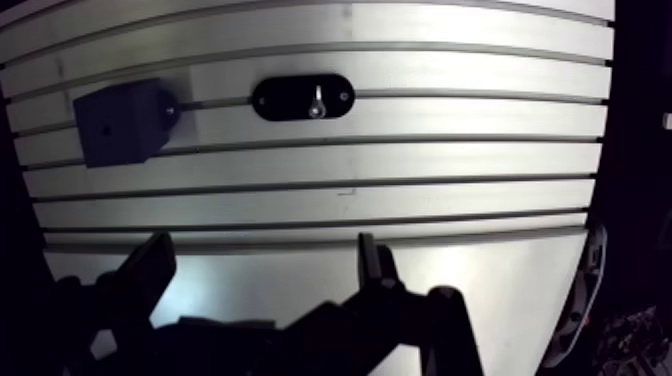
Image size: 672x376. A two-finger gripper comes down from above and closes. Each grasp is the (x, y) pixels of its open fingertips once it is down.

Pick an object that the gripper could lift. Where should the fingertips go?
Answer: [[137, 79], [154, 158]]

